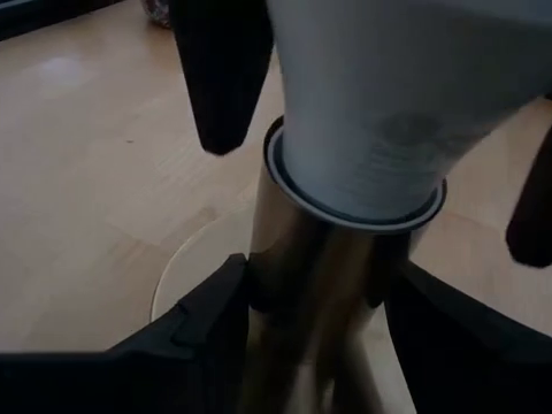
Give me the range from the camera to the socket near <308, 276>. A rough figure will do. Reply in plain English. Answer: The socket near <308, 276> has a depth from the camera of 8 cm.
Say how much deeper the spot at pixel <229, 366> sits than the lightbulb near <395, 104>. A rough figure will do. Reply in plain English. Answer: The distance from the camera to the spot at pixel <229, 366> exceeds that to the lightbulb near <395, 104> by 3 cm.
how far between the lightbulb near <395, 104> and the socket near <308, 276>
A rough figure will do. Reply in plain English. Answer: Measured point to point, the lightbulb near <395, 104> and the socket near <308, 276> are 4 cm apart.
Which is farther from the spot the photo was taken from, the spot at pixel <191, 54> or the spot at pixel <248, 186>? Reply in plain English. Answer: Between the spot at pixel <191, 54> and the spot at pixel <248, 186>, the greater distance from the camera belongs to the spot at pixel <248, 186>.
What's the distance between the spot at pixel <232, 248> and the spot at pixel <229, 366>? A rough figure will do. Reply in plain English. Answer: The distance of the spot at pixel <232, 248> from the spot at pixel <229, 366> is about 6 cm.
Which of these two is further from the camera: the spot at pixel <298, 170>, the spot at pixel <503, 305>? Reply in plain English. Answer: Checking the spot at pixel <298, 170> against the spot at pixel <503, 305>, the farther from the camera turns out to be the spot at pixel <503, 305>.
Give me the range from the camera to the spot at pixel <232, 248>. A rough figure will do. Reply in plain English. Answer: The estimated depth of the spot at pixel <232, 248> from the camera is 14 cm.
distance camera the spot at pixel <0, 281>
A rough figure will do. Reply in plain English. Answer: The z-distance from the camera to the spot at pixel <0, 281> is 12 cm.
